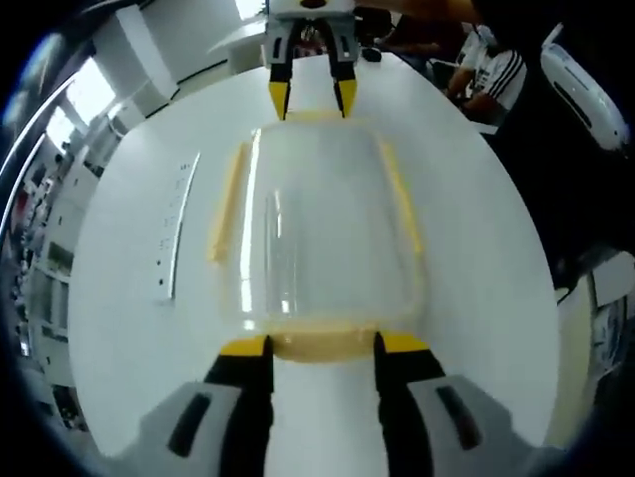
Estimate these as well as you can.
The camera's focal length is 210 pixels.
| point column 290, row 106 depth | 37.9 cm |
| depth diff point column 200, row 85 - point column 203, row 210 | 222.2 cm |
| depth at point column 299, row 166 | 29.4 cm |
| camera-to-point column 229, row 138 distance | 36.1 cm |
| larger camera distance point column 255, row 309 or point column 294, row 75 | Point column 294, row 75 |
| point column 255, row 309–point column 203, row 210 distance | 18.2 cm |
